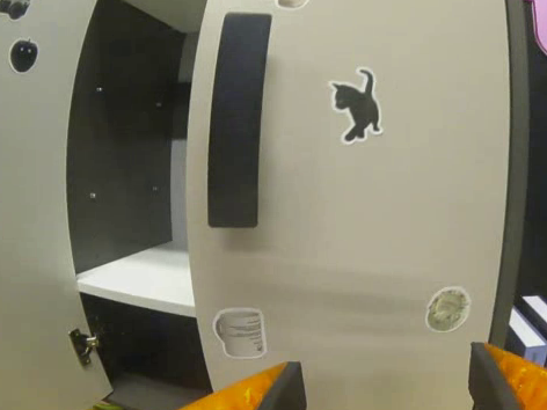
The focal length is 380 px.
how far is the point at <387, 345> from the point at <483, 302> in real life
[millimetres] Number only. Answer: 98
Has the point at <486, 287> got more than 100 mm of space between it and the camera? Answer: yes
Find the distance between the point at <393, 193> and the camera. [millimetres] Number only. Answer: 279
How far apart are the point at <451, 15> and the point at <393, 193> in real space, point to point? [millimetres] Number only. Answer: 186
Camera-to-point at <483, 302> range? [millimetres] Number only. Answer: 278
